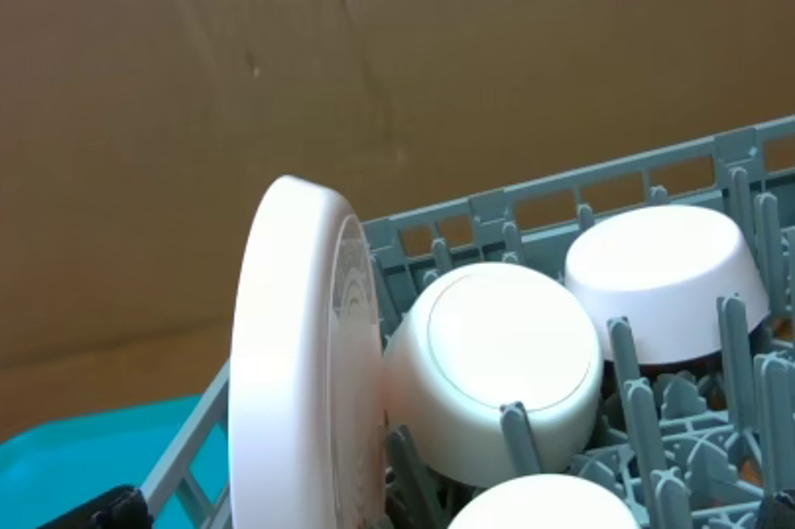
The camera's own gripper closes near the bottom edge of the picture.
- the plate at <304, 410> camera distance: 18 cm.
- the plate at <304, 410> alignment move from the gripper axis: Left by 4 cm, down by 4 cm.
